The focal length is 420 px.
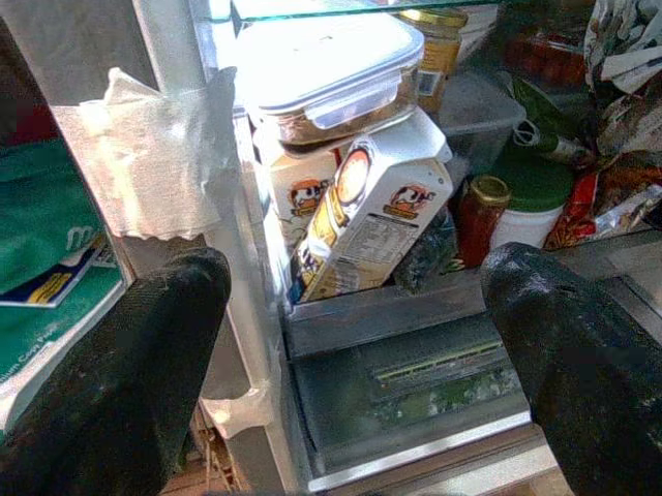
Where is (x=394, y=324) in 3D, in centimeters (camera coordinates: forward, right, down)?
(45.5, 6.5, 8.5)

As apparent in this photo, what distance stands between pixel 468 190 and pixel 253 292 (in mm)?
296

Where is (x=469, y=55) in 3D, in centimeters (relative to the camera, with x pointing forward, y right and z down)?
(45.5, 14.6, -20.9)

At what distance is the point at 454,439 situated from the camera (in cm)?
42.3

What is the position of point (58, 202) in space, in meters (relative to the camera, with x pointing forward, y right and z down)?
(0.410, -0.271, -0.044)

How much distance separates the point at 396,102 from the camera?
0.320 m

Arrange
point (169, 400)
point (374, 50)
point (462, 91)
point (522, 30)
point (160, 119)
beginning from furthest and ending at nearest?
1. point (522, 30)
2. point (462, 91)
3. point (374, 50)
4. point (160, 119)
5. point (169, 400)

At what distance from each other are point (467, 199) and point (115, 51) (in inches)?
13.96

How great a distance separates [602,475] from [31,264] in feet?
1.528

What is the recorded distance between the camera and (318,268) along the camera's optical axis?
1.255 ft

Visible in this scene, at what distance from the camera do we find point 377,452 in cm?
41.8

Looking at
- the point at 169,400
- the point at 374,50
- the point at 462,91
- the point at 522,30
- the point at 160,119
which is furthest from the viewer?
the point at 522,30

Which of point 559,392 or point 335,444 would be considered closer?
point 559,392

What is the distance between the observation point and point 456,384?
0.473 m

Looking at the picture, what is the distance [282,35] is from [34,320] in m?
0.337

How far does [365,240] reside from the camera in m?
0.359

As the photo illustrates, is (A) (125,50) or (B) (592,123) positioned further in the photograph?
(B) (592,123)

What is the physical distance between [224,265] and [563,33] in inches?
19.52

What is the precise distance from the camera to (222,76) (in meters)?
0.119

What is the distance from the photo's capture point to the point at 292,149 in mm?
320

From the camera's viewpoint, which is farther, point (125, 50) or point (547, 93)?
point (547, 93)

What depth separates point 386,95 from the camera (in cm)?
30.3

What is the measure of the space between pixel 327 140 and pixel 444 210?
0.142 metres
